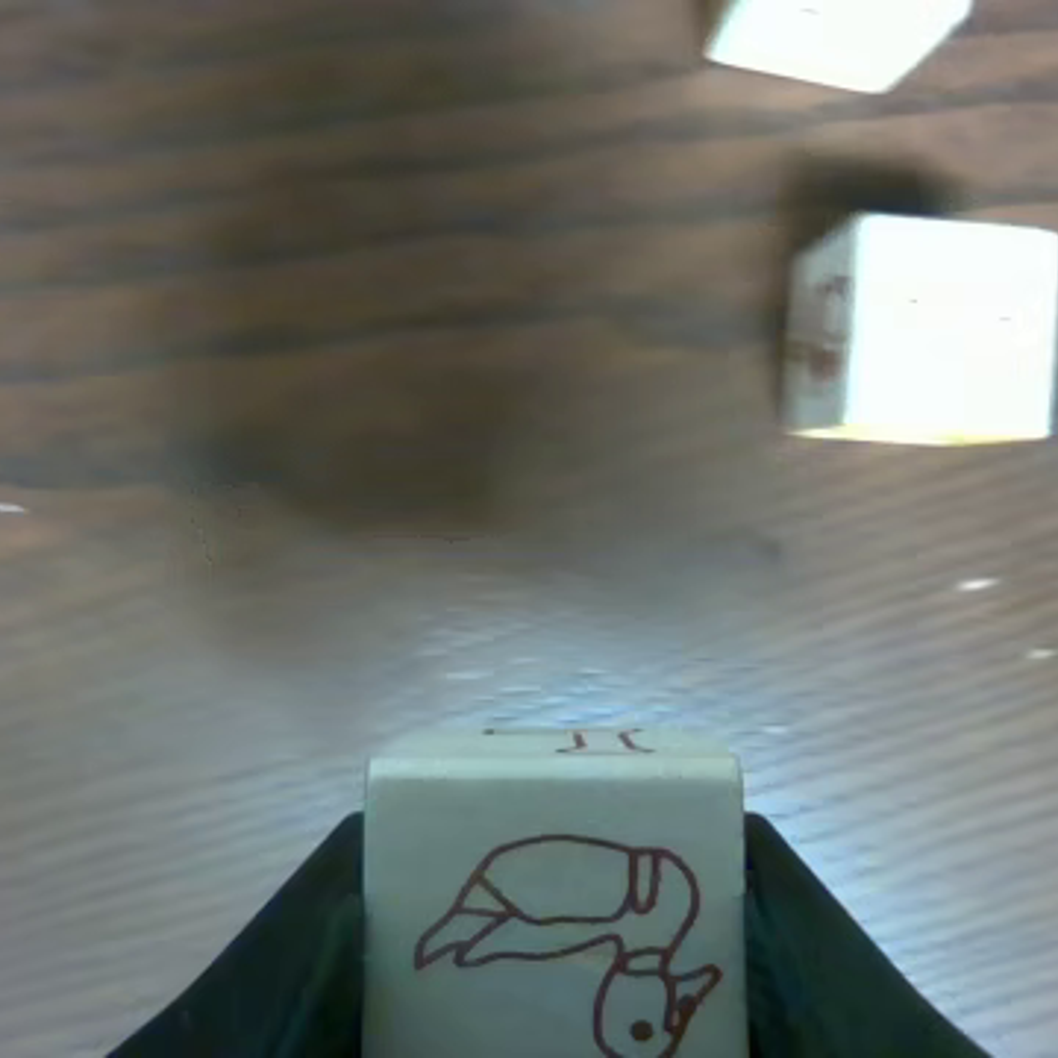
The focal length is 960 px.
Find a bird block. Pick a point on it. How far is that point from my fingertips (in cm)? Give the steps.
Where the fingertips would meet: pixel (537, 868), depth ≈ 9.5 cm
Bird block: pixel (551, 836), depth ≈ 7.7 cm
Ahead = object depth − fingertip depth = 7.7 − 9.5 = -1.8 cm
Right of the fingertips ≈ 0.1 cm
Down from the fingertips ≈ -0.9 cm
Straight-line distance = √(ahead² + right² + down²) = √((-1.8)² + 0.1² + (-0.9)²) = 2.0 cm
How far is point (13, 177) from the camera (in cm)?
15.5
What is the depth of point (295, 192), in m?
0.159
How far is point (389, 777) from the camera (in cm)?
7.9
